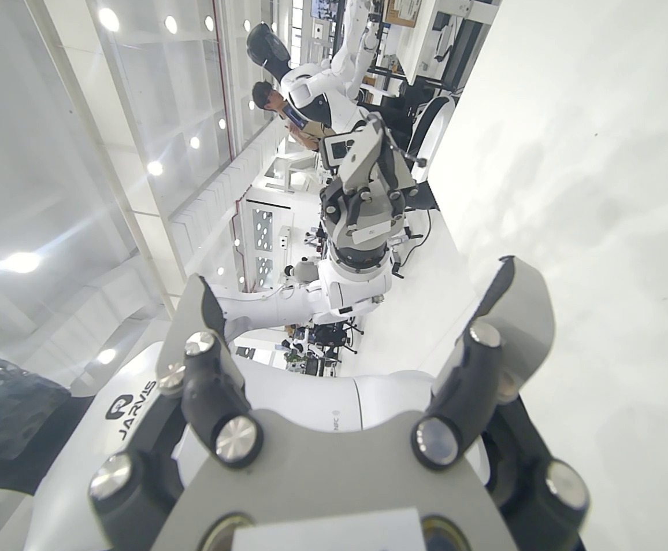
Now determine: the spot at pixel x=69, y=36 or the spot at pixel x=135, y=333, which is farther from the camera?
the spot at pixel x=135, y=333
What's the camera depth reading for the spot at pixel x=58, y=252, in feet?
10.9 feet
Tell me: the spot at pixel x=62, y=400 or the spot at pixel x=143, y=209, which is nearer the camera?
the spot at pixel x=62, y=400
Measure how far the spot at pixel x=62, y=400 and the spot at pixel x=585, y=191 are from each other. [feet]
2.4 feet
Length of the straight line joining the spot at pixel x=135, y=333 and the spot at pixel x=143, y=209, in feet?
6.9 feet
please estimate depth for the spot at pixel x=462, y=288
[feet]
5.2 feet
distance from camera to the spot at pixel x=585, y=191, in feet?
0.7 feet
